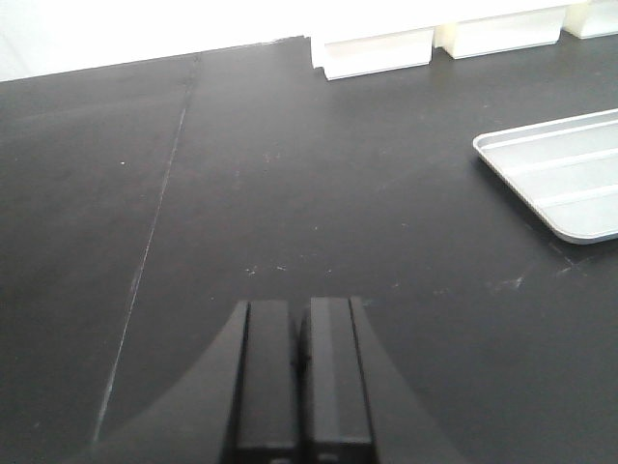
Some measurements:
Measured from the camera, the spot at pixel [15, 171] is 0.495 meters away.
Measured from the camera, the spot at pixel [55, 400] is 0.260 meters away.
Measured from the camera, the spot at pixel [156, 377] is 0.265 meters away.
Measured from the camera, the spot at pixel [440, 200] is 0.363 meters away.
